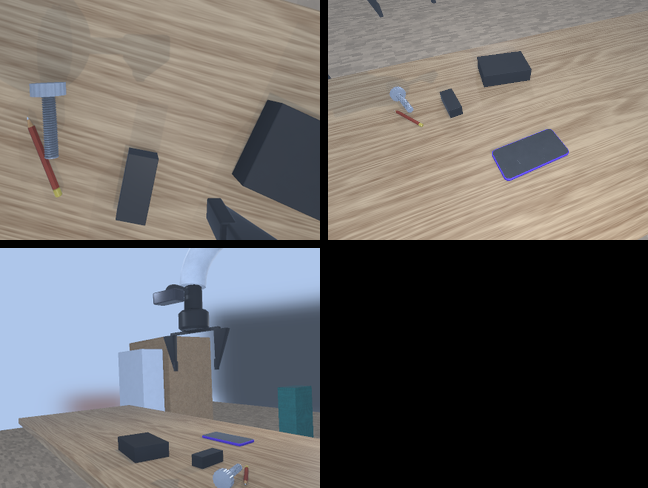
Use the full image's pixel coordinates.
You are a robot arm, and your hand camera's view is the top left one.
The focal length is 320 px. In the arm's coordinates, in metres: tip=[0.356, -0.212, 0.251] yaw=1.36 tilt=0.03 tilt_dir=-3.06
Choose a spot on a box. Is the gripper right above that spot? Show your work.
Box: at (311, 168)
Going straight down, the gripper lands at: (121, 122)
Error right in the image ≈ 0.201 m
Error up in the image ≈ -0.038 m
Image right, in the arm's axes = (cos(yaw), sin(yaw)) = (cos(1.36), sin(1.36)) = (0.209, 0.978)
Image up, in the arm's axes = (-sin(yaw), cos(yaw)) = (-0.978, 0.209)
Move = error right × image right + error up × image up = 0.201 × (0.209, 0.978) + (-0.038) × (-0.978, 0.209) = (0.079, 0.189) m
Target = tip + move = (0.356, -0.212) + (0.079, 0.189) = (0.435, -0.023) m
Length of the move = √(0.079² + 0.189²) = 0.205 m
Lined up (within 0.02 m)? 0.205 ≥ 0.02, so no
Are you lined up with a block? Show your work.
Block: at (137, 186)
Going straight down, the gripper lands at: (121, 122)
Error right in the image ≈ 0.020 m
Error up in the image ≈ -0.065 m
Image right, in the arm's axes = (cos(yaw), sin(yaw)) = (cos(1.36), sin(1.36)) = (0.209, 0.978)
Image up, in the arm's axes = (-sin(yaw), cos(yaw)) = (-0.978, 0.209)
Move = error right × image right + error up × image up = 0.020 × (0.209, 0.978) + (-0.065) × (-0.978, 0.209) = (0.068, 0.006) m
Target = tip + move = (0.356, -0.212) + (0.068, 0.006) = (0.424, -0.206) m
Length of the move = √(0.068² + 0.006²) = 0.068 m
Lined up (within 0.02 m)? 0.068 ≥ 0.02, so no
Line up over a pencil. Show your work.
Pencil: at (43, 160)
Going straight down, the gripper lands at: (121, 122)
Error right in the image ≈ -0.088 m
Error up in the image ≈ -0.043 m
Image right, in the arm's axes = (cos(yaw), sin(yaw)) = (cos(1.36), sin(1.36)) = (0.209, 0.978)
Image up, in the arm's axes = (-sin(yaw), cos(yaw)) = (-0.978, 0.209)
Move = error right × image right + error up × image up = -0.088 × (0.209, 0.978) + (-0.043) × (-0.978, 0.209) = (0.024, -0.095) m
Target = tip + move = (0.356, -0.212) + (0.024, -0.095) = (0.380, -0.307) m
Length of the move = √(0.024² + (-0.095)²) = 0.098 m
Already lined up (within 0.02 m)? 0.098 ≥ 0.02, so no
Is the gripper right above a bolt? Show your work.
Bolt: at (49, 113)
Going straight down, the gripper lands at: (121, 122)
Error right in the image ≈ -0.075 m
Error up in the image ≈ 0.014 m
Image right, in the arm's axes = (cos(yaw), sin(yaw)) = (cos(1.36), sin(1.36)) = (0.209, 0.978)
Image up, in the arm's axes = (-sin(yaw), cos(yaw)) = (-0.978, 0.209)
Move = error right × image right + error up × image up = -0.075 × (0.209, 0.978) + 0.014 × (-0.978, 0.209) = (-0.029, -0.070) m
Target = tip + move = (0.356, -0.212) + (-0.029, -0.070) = (0.327, -0.282) m
Length of the move = √((-0.029)² + (-0.070)²) = 0.076 m
Lined up (within 0.02 m)? 0.076 ≥ 0.02, so no
